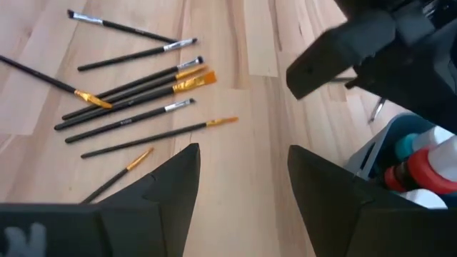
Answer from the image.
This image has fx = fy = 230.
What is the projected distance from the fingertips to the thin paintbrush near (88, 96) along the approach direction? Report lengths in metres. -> Still 0.151 metres.
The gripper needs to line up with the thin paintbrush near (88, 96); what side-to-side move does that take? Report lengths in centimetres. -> 16.2 centimetres to the left, roughly.
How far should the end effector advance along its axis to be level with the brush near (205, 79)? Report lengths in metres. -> Looks like 0.198 metres.
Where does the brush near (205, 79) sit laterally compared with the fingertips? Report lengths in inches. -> It's 1.5 inches to the left.
